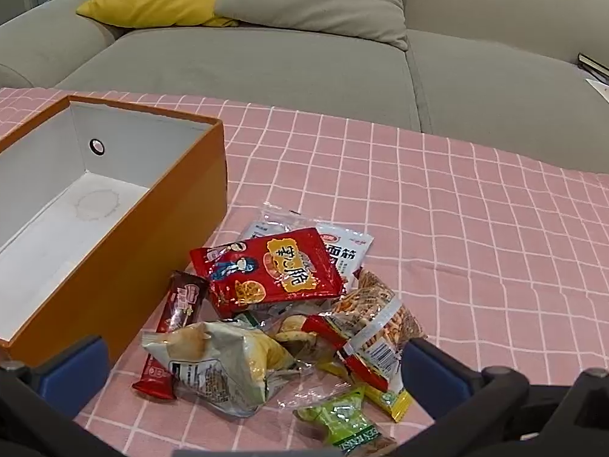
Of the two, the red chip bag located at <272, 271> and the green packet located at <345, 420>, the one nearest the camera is the green packet.
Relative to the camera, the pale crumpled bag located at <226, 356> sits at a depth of 30.2 cm.
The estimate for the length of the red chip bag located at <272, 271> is 11.4 cm.
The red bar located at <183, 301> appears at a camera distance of 39.0 cm.
